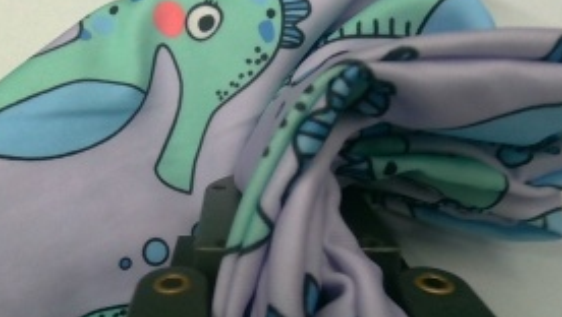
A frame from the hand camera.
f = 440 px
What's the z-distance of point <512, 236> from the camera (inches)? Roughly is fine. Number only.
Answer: 4
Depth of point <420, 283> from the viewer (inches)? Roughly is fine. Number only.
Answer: 3
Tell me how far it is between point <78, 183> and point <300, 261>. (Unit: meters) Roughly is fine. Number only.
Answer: 0.07
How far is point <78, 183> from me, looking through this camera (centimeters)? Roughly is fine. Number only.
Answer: 11
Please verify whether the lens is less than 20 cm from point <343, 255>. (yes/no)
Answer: yes
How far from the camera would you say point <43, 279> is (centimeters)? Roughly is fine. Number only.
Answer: 10
